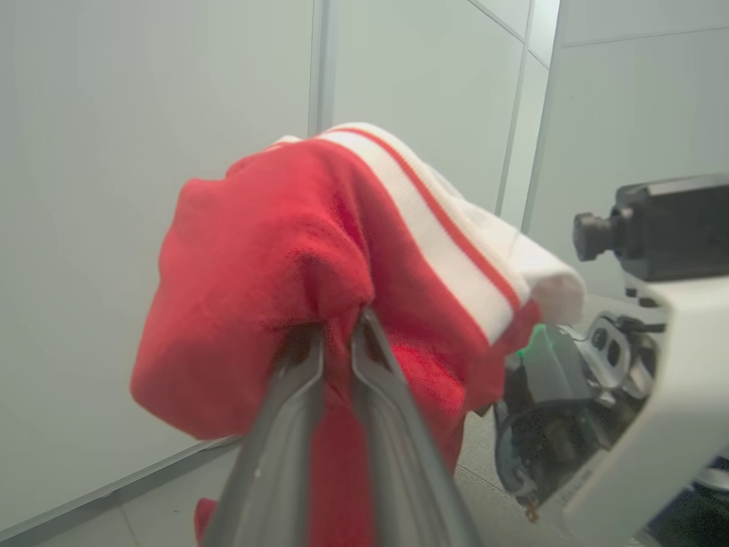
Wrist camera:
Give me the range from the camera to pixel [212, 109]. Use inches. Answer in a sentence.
The depth of pixel [212, 109] is 24.3 inches.
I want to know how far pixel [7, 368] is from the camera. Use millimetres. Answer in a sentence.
The range from the camera to pixel [7, 368] is 487 millimetres.
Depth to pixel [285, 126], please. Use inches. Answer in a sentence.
The estimated depth of pixel [285, 126] from the camera is 29.3 inches.
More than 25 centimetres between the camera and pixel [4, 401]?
yes
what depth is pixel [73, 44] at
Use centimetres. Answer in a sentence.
The z-distance from the camera to pixel [73, 44] is 44.8 centimetres.
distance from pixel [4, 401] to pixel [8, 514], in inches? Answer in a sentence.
The distance of pixel [4, 401] from pixel [8, 514] is about 8.0 inches.
